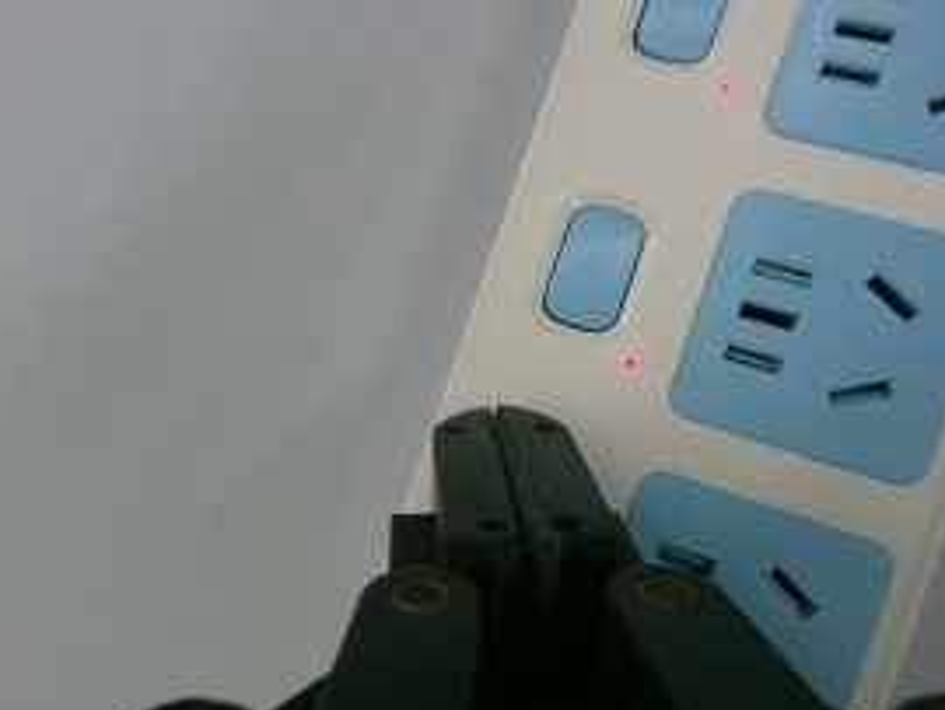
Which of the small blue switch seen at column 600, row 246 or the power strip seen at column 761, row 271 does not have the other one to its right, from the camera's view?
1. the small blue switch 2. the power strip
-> 2.
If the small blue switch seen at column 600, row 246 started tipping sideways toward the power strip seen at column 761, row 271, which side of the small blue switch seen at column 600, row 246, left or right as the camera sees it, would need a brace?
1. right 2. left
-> 1.
